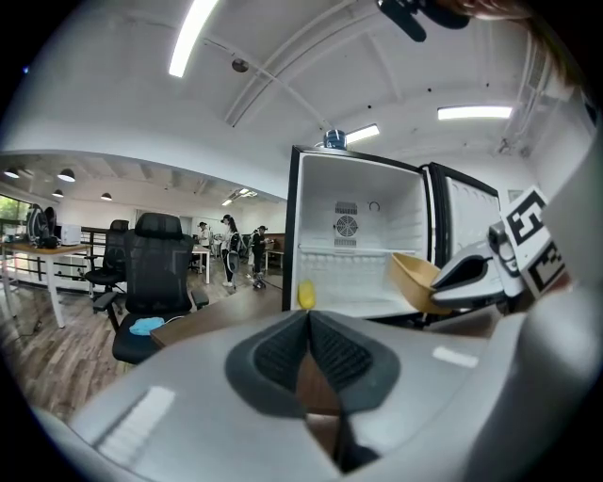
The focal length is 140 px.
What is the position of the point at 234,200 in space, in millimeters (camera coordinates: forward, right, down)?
(4960, -2614, -1519)

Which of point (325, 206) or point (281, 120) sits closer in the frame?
point (325, 206)

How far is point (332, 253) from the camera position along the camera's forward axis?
1.788 feet

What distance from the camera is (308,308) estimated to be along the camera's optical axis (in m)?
0.351

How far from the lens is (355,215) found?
0.550 metres

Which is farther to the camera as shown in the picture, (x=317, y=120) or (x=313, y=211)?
(x=317, y=120)

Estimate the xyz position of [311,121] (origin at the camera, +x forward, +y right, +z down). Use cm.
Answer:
(234.4, 16.0, -235.7)

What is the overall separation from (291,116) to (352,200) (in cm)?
282.8

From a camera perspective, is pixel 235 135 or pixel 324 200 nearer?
pixel 324 200

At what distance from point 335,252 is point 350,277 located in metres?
0.114

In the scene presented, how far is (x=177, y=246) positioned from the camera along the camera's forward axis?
2.739ft

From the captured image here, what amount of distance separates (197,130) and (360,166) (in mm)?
3140

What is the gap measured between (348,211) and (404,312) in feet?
1.331

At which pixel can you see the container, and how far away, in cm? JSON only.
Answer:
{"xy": [415, 280], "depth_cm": 18.5}

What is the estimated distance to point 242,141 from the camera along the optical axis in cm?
259.9

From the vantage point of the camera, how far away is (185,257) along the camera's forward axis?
0.872 metres

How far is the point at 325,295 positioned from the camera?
1.546 ft

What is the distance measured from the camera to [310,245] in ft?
1.765
